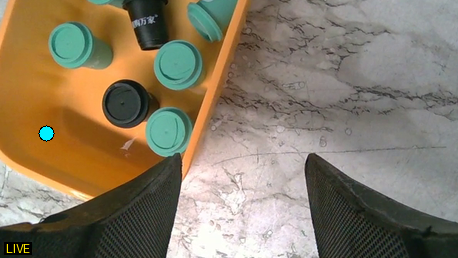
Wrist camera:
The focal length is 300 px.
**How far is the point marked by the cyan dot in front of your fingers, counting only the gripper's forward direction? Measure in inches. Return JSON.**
{"result_in": 3.0}

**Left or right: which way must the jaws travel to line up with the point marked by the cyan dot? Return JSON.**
{"result": "left"}

